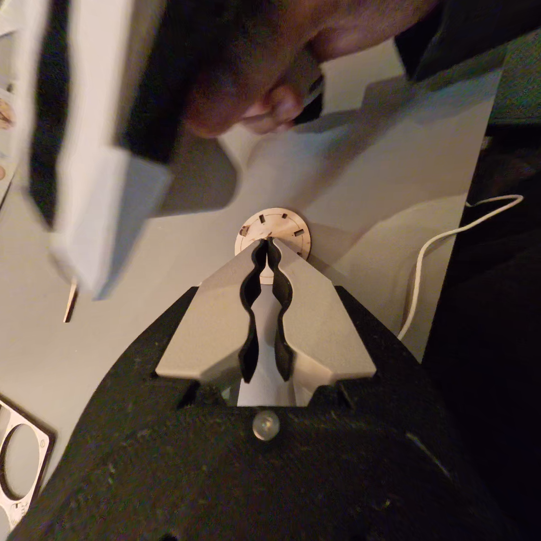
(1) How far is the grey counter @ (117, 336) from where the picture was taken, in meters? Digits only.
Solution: 0.182
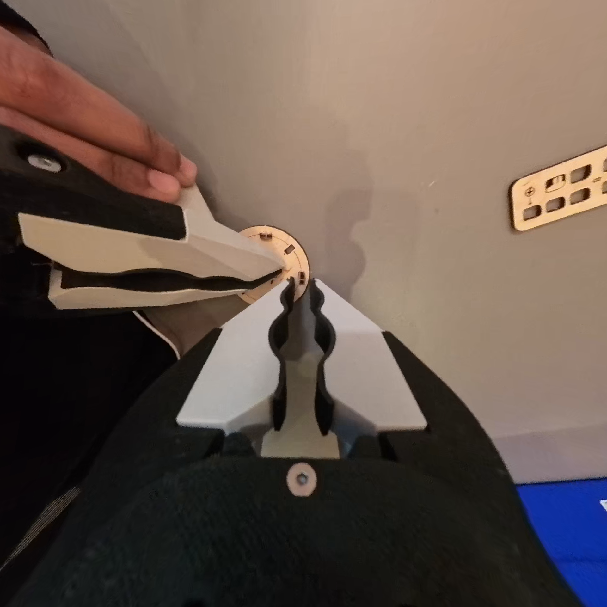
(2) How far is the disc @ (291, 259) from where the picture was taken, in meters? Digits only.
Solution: 0.149
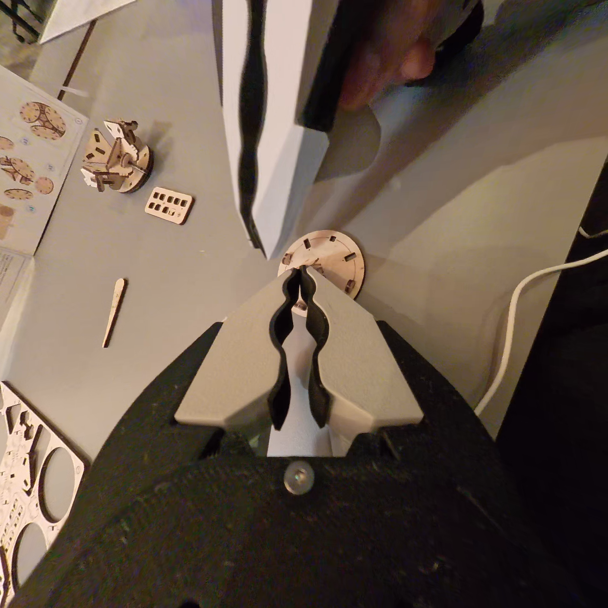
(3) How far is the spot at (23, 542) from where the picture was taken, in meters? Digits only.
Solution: 0.211
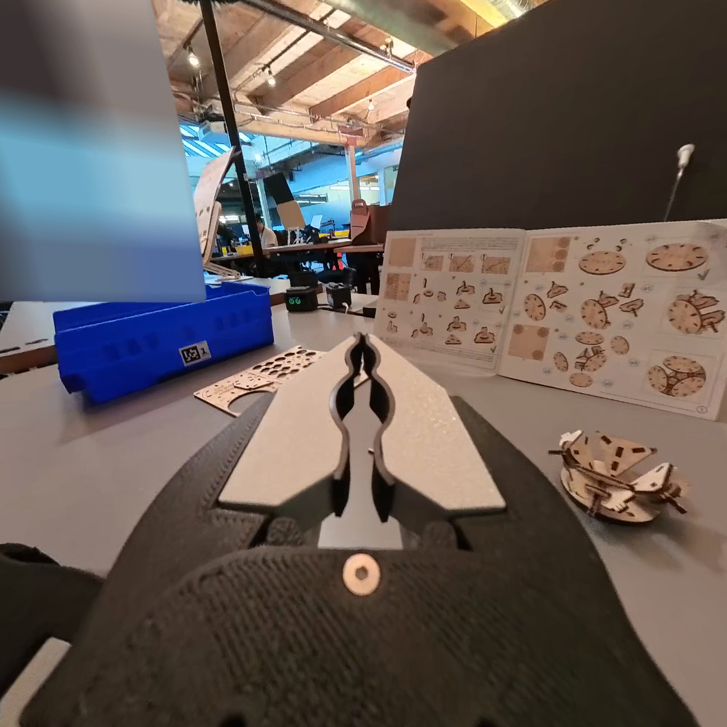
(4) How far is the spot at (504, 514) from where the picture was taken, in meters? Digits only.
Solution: 0.063
